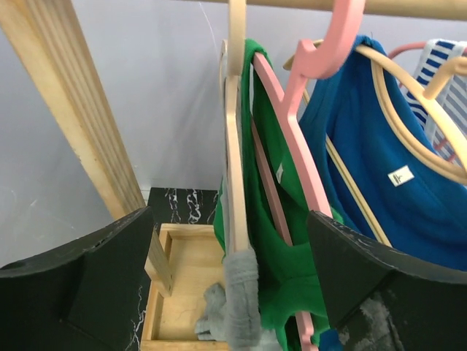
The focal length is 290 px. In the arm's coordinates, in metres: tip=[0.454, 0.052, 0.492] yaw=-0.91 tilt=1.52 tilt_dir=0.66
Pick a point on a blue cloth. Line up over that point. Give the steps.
Blue cloth: at (420, 213)
Going straight down, the gripper lands at: (218, 338)
Offset right in the picture ≈ 0.154 m
Offset up in the picture ≈ 0.040 m
Picture right, in the arm's axes = (cos(yaw), sin(yaw)) = (cos(-0.91), sin(-0.91)) = (0.614, -0.790)
Picture up, in the arm's axes = (-sin(yaw), cos(yaw)) = (0.790, 0.614)
Move = offset right × picture right + offset up × picture up = 0.154 × (0.614, -0.790) + 0.040 × (0.790, 0.614) = (0.126, -0.097) m
Goal = tip + move = (0.454, 0.052) + (0.126, -0.097) = (0.580, -0.045) m
Length of the move = √(0.126² + (-0.097)²) = 0.159 m
Lined up before moving (within 0.02 m)? 0.159 ≥ 0.02, so no
